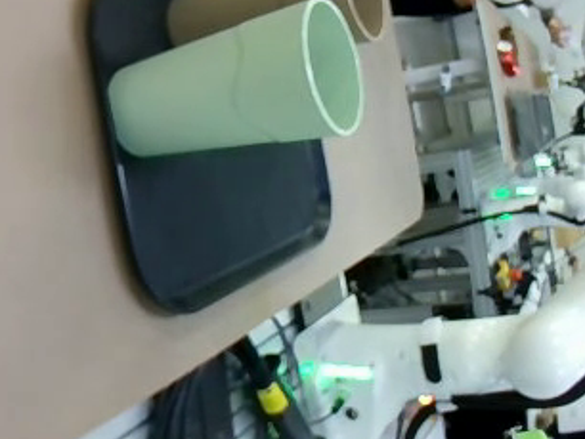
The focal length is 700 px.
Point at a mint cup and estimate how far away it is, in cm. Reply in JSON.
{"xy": [276, 77], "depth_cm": 39.2}
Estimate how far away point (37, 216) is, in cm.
40.0
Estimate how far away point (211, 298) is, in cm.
52.7
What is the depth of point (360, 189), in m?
0.88
